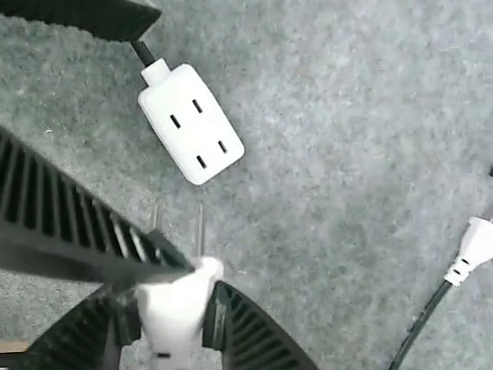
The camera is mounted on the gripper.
Relative to the camera, the loose white outlet socket at (194, 123) sits at a depth of 0.217 meters.
The breadth of the loose white outlet socket at (194, 123) is about 0.032 meters.
The object referred to as the loose white outlet socket at (194, 123) is roughly 0.061 meters long.
